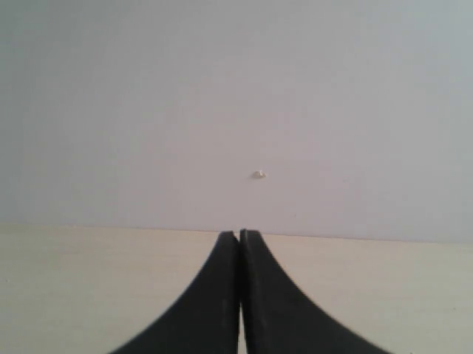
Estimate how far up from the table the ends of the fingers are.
10.3 in.

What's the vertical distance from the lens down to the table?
12.7 in.

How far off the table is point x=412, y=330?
0.0 in.

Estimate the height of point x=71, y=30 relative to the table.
13.6 in.

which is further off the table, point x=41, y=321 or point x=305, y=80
Point x=305, y=80.

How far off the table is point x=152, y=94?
10.2 in.

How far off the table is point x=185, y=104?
9.8 in.

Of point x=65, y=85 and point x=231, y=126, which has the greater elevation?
Point x=65, y=85.

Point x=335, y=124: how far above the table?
9.3 in.

